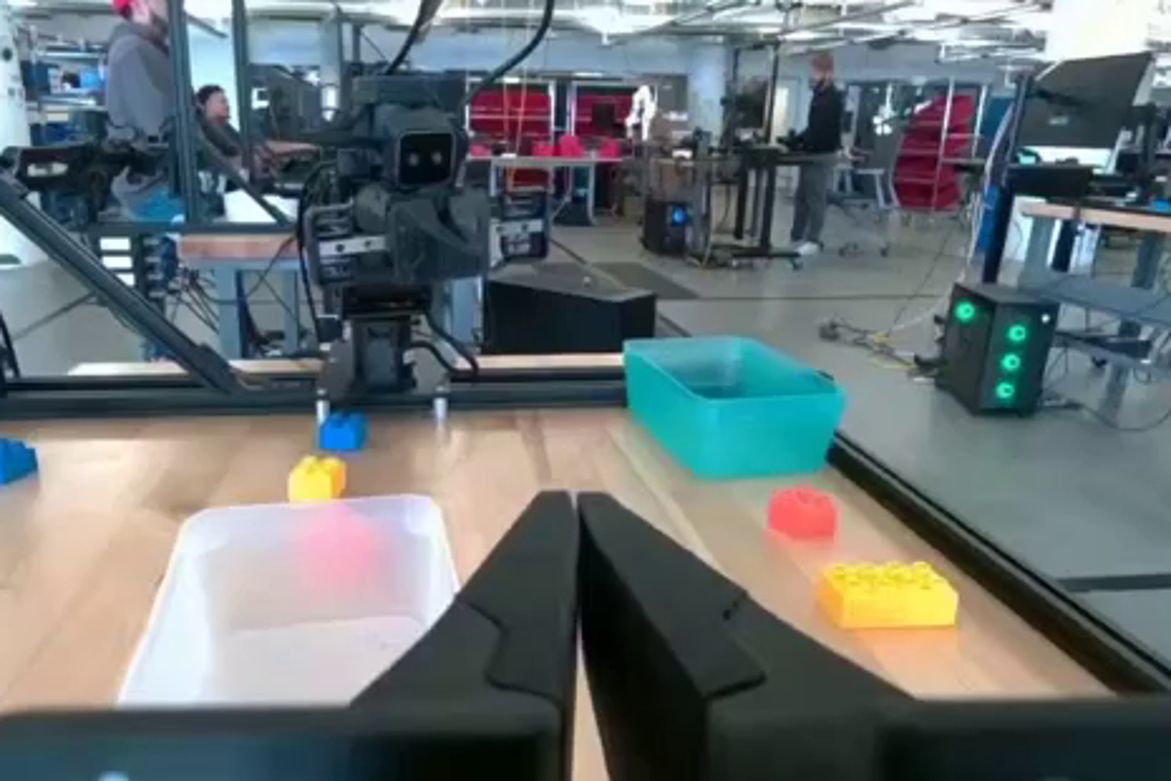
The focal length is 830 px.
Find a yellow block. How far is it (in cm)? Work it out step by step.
Location: (895, 595)
Edge pixels: (819, 597), (955, 593)
Apparent span = sqrt((955 - 819)**2 + (597 - 593)**2) = 136 px
True span ~ 7.2 cm
Depth = focal length * true span / apparent span = 830 * 7.2 / 136 = 43.9 cm
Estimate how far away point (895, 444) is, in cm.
292.6
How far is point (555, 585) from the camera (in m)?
0.077
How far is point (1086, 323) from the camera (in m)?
3.577
